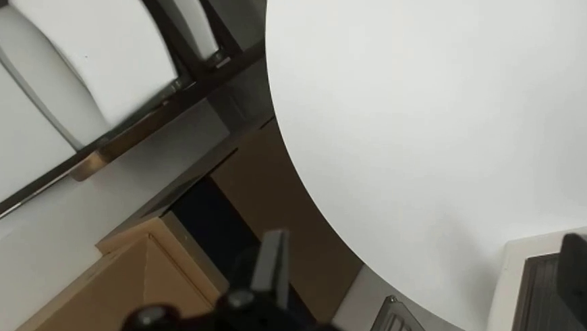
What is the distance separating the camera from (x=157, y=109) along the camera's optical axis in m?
1.227

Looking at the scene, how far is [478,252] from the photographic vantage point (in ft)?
2.539

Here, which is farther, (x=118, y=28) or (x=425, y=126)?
(x=118, y=28)

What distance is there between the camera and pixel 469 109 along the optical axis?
66.2 cm

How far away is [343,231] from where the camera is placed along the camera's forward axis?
2.993ft

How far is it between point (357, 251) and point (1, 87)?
45.11 inches

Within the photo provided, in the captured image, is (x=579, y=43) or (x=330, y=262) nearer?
(x=579, y=43)

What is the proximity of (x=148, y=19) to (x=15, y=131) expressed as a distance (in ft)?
1.852

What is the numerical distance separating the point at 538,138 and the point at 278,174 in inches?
34.78

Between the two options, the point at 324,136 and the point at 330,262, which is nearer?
the point at 324,136

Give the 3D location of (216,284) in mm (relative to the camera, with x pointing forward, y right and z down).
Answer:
(1230, -190, 296)

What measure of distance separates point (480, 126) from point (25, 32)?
4.623 ft

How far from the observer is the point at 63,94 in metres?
1.556

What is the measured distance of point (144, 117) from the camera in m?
1.217

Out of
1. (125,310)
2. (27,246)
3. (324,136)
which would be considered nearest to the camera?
(324,136)

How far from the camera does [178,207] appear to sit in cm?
121.3

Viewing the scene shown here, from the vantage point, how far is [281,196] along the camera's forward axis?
1424 mm

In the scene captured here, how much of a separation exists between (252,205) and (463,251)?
69.0 cm

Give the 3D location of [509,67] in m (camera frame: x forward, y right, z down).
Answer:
(0.605, 0.268, -0.121)

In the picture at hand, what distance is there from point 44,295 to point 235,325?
1.436 metres

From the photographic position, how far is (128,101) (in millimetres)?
1396

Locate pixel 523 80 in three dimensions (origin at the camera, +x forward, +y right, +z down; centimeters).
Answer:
(60.3, 28.6, -10.6)

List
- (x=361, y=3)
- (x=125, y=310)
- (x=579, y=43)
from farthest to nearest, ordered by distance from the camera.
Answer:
(x=125, y=310) > (x=361, y=3) > (x=579, y=43)
